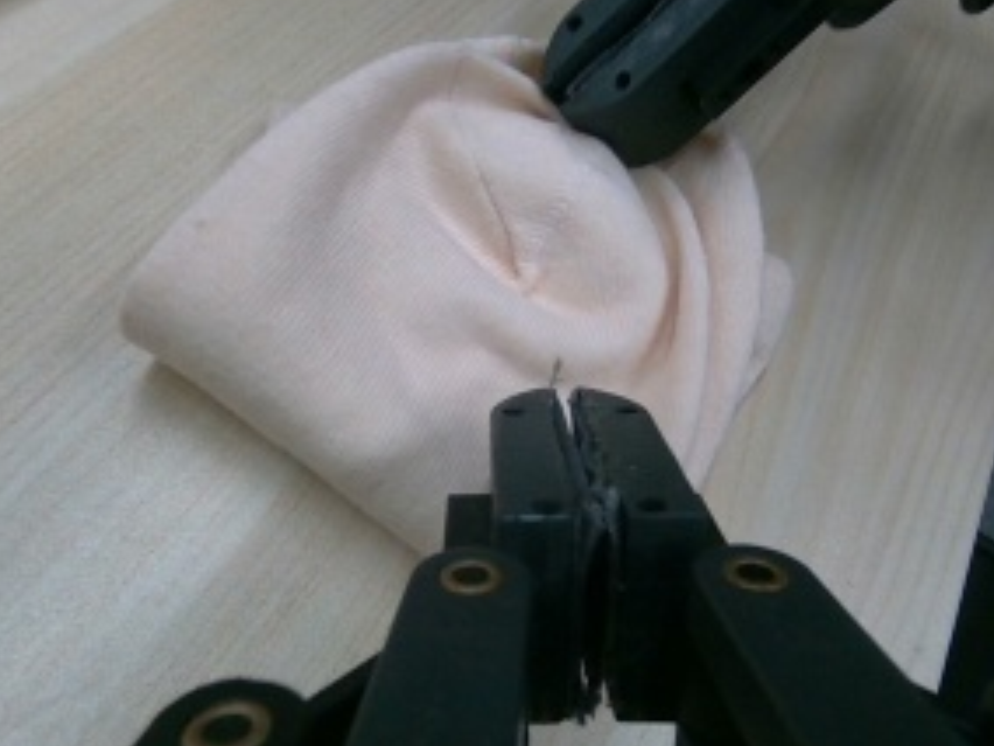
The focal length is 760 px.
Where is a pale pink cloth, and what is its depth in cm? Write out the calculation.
Location: (428, 250)
Endpoints: (278, 126), (715, 449)
Size in the image = sqrt((715 - 278)^2 + (449 - 126)^2) = 543 px
Physical size: about 8.2 cm
Depth = focal length * physical size / size in the image = 760 * 8.2 / 543 = 11.5 cm
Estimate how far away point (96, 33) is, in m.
0.143
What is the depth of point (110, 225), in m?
0.127
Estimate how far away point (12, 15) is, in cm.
14.0
